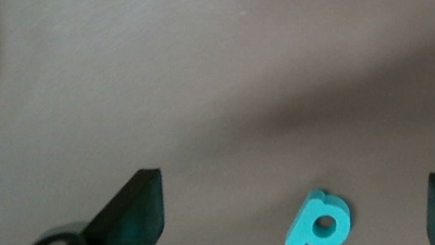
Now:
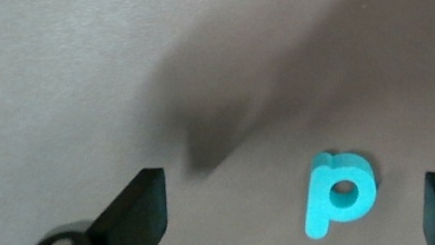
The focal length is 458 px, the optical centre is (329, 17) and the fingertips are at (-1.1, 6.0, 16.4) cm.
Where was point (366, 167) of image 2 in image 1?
[346, 210]
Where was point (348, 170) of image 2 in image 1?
[334, 209]
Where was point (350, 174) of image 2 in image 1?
[334, 213]
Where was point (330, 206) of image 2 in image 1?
[311, 233]
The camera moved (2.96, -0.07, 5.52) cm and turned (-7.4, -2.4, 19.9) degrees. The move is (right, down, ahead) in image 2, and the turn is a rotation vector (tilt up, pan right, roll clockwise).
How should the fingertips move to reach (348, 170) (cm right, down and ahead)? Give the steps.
Same point in image 1: (334, 209)
Lens distortion: small
With the camera's turn undone = (334, 209) rotated by (7.4, 2.4, -19.9) degrees = (405, 129)
Disparity in x = 405 - 348 = 57 px
Pixels from centre = 405 - 329 = 76 px
Depth = (focal length * move right - pixels from centre * move ahead) / disparity = (458 * 2.96 - 76 * 5.52) / 57 = (1355.68 - 419.52) / 57 = 936.16 / 57 = 16.4 cm
Right of the camera = (x - centre x) * depth / focal length = (348 - 329) * 16.4 / 458 = 0.7 cm
Down from the camera = (y - centre y) * depth / focal length = (170 - 17) * 16.4 / 458 = 5.5 cm
Offset = (right, down, depth) - fingertips = (0.7, 5.5, 16.4) - (-1.1, 6.0, 16.4) = (1.8, -0.5, 0.0) cm
Is that point where the fingertips would close? yes
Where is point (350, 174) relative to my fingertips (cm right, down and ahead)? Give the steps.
Same point in image 1: (334, 213)
Lens distortion: small
With the camera's turn undone = (334, 213) rotated by (7.4, 2.4, -19.9) degrees = (406, 132)
Disparity in x = 406 - 350 = 56 px
Pixels from centre = 406 - 329 = 77 px
Depth = (focal length * move right - pixels from centre * move ahead) / disparity = (458 * 2.96 - 77 * 5.52) / 56 = (1355.68 - 425.04) / 56 = 930.64 / 56 = 16.6 cm
Right of the camera = (x - centre x) * depth / focal length = (350 - 329) * 16.6 / 458 = 0.8 cm
Down from the camera = (y - centre y) * depth / focal length = (174 - 17) * 16.6 / 458 = 5.7 cm
Offset = (right, down, depth) - fingertips = (0.8, 5.7, 16.6) - (-1.1, 6.0, 16.4) = (1.9, -0.3, 0.2) cm
Is that point where the fingertips would close? yes
